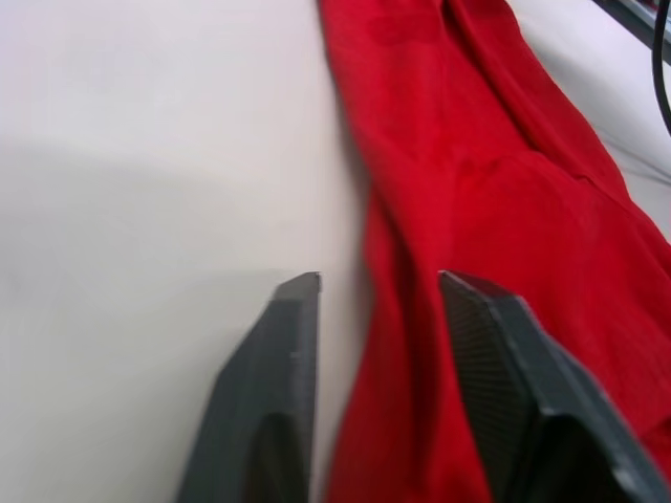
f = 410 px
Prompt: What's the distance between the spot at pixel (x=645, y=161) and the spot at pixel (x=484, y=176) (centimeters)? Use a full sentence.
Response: As the crow flies, the spot at pixel (x=645, y=161) to the spot at pixel (x=484, y=176) is 19.2 centimeters.

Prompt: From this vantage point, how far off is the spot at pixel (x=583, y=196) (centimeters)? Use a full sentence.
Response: The depth of the spot at pixel (x=583, y=196) is 17.3 centimeters.

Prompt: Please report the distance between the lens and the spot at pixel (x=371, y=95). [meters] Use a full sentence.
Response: Seen from the camera, the spot at pixel (x=371, y=95) lies at a depth of 0.156 meters.

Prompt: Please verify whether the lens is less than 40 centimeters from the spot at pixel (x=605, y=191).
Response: yes

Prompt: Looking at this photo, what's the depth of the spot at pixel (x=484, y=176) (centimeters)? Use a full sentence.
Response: Seen from the camera, the spot at pixel (x=484, y=176) lies at a depth of 16.6 centimeters.

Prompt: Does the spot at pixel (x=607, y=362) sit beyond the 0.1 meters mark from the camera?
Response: yes

